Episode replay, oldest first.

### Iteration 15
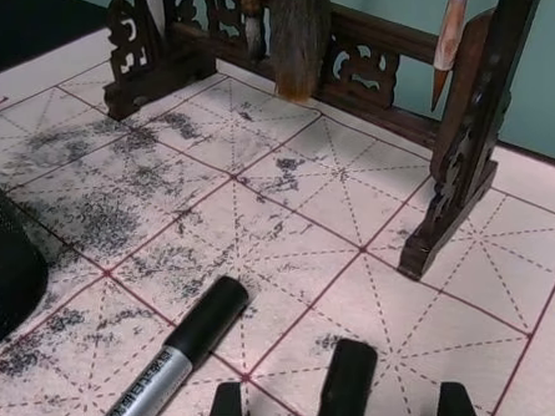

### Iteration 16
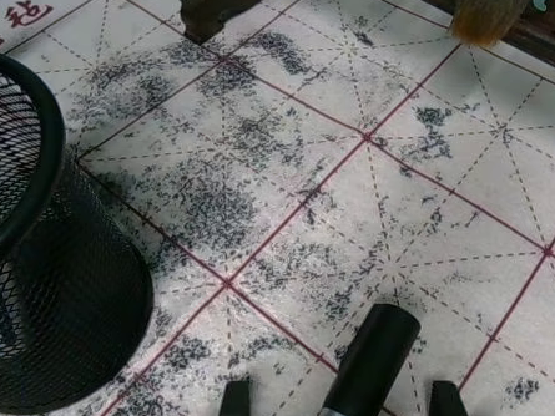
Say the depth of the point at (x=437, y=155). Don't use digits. two hundred thirty-seven millimetres
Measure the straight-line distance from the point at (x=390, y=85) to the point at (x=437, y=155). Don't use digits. fifty-one millimetres
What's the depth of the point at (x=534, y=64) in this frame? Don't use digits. two hundred sixty-nine millimetres
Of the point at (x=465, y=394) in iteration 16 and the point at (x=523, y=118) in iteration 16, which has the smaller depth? the point at (x=465, y=394) in iteration 16
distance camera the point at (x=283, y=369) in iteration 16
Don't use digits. one hundred eighty-six millimetres
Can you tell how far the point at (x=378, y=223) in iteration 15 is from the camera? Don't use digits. two hundred ninety-one millimetres
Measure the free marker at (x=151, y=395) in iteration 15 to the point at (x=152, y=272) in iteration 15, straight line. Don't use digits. eighty millimetres
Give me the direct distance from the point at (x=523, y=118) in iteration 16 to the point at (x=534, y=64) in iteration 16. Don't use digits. forty-four millimetres
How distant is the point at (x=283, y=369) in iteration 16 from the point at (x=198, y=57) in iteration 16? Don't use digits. one hundred eighty-one millimetres
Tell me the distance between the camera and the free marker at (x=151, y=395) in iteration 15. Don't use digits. two hundred three millimetres
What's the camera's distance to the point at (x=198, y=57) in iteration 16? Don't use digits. two hundred eighty-three millimetres
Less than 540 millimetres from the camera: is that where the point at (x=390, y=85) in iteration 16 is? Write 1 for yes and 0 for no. 1
